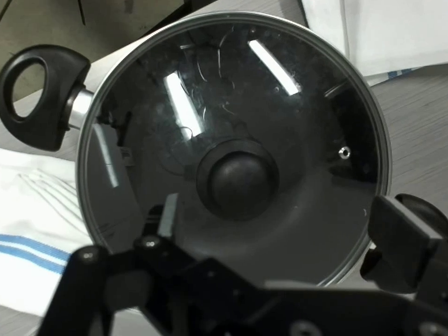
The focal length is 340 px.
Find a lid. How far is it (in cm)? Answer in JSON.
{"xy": [304, 122], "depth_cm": 26.6}
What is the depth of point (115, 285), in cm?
10.7
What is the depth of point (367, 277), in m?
0.293
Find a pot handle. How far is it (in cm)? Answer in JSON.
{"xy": [75, 79], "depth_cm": 26.7}
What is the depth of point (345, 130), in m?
0.269
